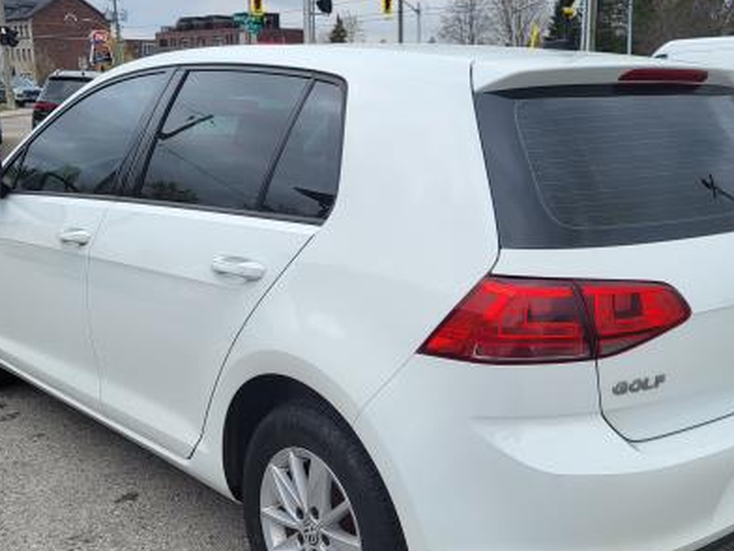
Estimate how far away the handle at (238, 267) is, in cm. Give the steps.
Endpoints: (211, 261), (264, 274)
True span ~ 13.0 cm
Apparent span = sqrt((264 - 211)**2 + (274 - 261)**2) = 55 px
Focal length ~ 900 px
Depth = focal length * true span / apparent span = 900 * 13.0 / 55 = 212.7 cm
